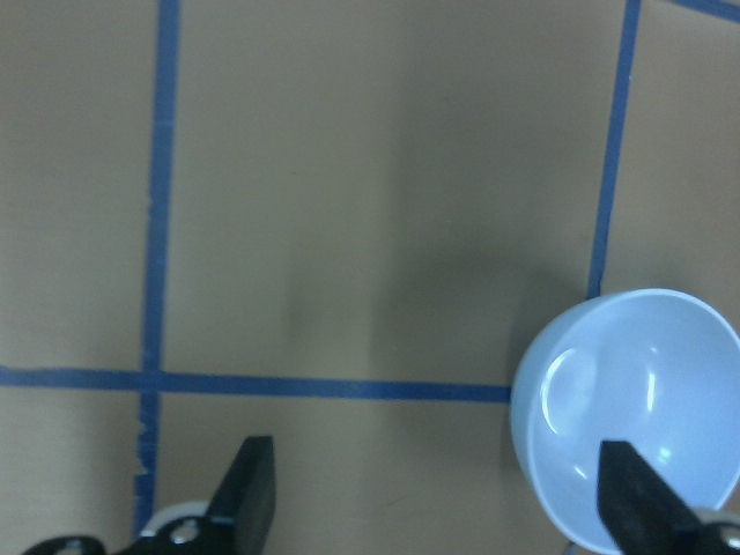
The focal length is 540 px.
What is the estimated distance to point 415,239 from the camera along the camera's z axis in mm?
290

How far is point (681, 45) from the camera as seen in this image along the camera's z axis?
0.314 metres

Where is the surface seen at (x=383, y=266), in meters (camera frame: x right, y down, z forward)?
(0.006, -0.007, 0.288)

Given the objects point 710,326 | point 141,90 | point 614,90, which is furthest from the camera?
point 614,90

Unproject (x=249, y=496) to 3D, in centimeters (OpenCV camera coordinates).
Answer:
(-2.9, 5.0, 12.4)

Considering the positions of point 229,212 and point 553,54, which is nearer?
point 229,212

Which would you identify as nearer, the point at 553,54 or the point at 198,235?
the point at 198,235

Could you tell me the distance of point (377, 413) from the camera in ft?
0.969

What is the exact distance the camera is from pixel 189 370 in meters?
0.271

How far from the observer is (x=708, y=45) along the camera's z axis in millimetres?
318

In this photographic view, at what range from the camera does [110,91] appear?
9.81 inches

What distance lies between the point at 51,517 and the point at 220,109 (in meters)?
0.218

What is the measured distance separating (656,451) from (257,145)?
28.9 cm

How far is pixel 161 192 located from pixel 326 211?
0.265ft

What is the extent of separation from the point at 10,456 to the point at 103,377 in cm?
5.7

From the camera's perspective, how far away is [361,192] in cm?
28.1

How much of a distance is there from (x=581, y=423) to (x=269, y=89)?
25.6 centimetres

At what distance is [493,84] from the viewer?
291 millimetres

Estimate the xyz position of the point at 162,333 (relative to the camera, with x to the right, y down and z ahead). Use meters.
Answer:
(-0.104, 0.027, 0.266)

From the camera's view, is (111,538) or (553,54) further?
(553,54)

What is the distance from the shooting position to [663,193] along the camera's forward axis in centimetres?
32.2

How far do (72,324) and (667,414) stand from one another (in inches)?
13.03

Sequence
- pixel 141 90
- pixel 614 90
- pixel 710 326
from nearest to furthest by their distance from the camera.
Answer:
1. pixel 141 90
2. pixel 710 326
3. pixel 614 90
